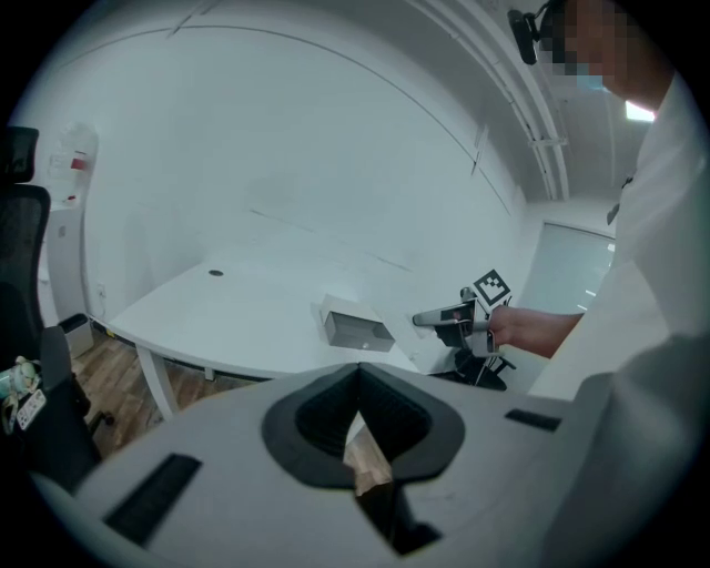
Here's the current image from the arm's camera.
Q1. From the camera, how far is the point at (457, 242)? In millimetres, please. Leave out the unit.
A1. 1189

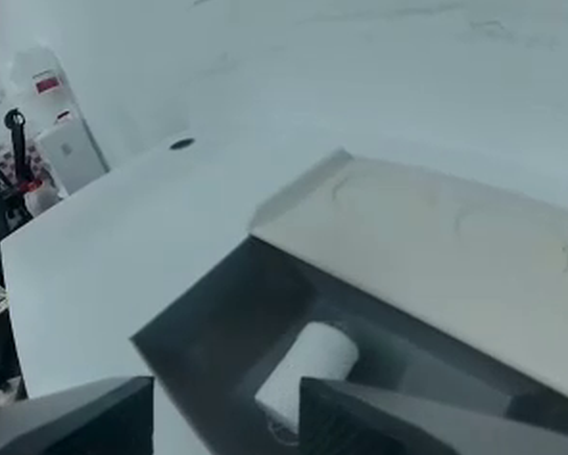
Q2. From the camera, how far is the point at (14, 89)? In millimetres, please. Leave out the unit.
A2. 1022

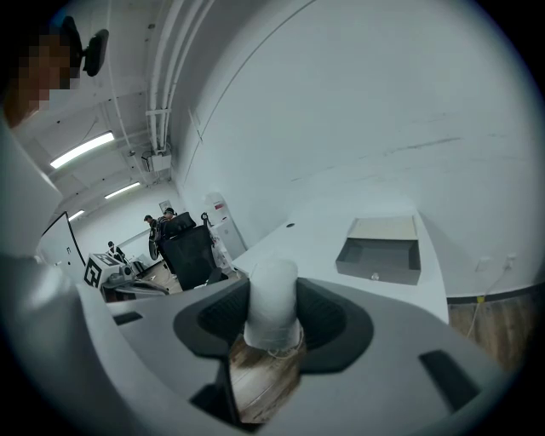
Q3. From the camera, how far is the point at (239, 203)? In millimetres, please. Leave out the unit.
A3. 1497

